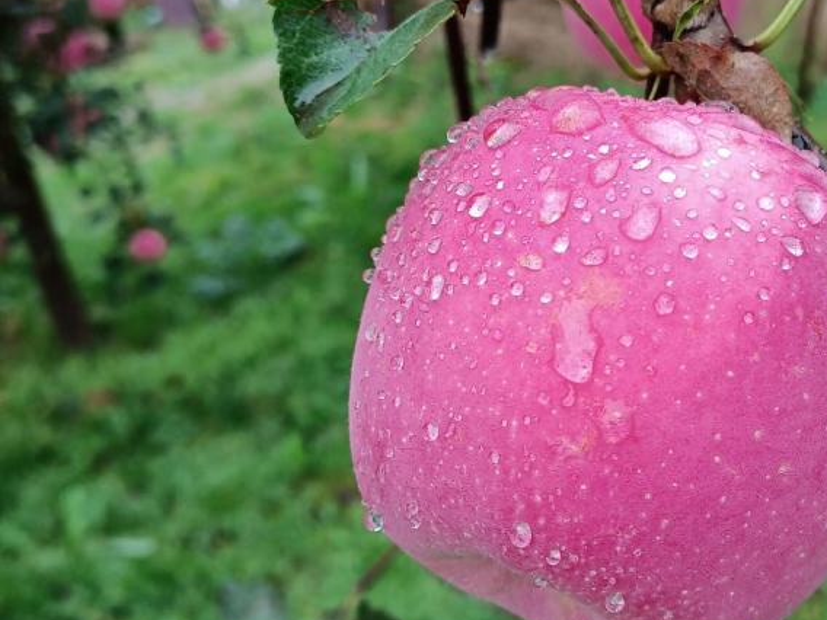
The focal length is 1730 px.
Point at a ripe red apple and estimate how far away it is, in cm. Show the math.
Pixel: (629, 373)
Edge pixels: (434, 153), (820, 582)
Size in the image = sqrt((820 - 434)^2 + (582 - 153)^2) = 577 px
True size: about 8.5 cm
Distance from the camera = focal length * true size / size in the image = 1730 * 8.5 / 577 = 25.5 cm
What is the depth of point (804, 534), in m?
0.26
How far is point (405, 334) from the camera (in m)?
0.27
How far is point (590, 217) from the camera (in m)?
0.25
